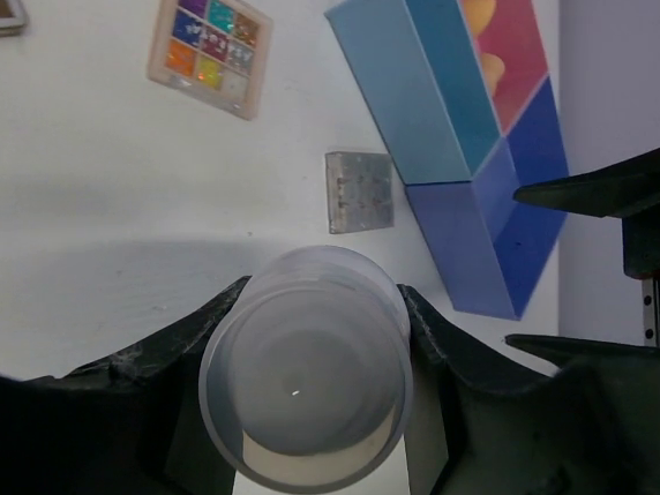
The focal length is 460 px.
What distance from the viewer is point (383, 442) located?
0.09 m

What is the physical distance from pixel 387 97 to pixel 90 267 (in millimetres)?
254

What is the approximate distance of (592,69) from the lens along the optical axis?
0.71 m

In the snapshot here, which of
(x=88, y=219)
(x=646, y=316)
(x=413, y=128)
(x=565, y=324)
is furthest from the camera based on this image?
(x=565, y=324)

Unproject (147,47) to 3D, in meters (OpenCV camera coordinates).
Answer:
(-0.104, -0.113, 0.257)

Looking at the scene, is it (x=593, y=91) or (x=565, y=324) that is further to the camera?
(x=565, y=324)

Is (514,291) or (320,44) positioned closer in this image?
(320,44)

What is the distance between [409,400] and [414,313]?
2.6 centimetres

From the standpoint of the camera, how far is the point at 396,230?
0.42 meters

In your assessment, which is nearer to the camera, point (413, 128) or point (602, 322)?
point (413, 128)

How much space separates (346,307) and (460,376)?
0.03m

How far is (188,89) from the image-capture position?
27.2cm

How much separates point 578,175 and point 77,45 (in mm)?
280

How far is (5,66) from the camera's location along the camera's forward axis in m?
0.21

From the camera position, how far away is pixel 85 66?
0.774 ft

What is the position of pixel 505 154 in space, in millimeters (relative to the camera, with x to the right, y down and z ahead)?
(229, -122, 579)

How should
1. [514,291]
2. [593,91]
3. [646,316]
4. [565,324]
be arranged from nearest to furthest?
[646,316] → [514,291] → [593,91] → [565,324]

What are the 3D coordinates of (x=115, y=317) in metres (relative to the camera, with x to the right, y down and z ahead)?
(-0.117, 0.039, 0.251)

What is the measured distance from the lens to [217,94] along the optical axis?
0.28 metres

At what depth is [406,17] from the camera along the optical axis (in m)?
0.31

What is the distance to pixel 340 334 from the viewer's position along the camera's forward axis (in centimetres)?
8.9

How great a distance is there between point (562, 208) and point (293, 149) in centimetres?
18.8

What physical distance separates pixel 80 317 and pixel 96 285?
0.059 feet
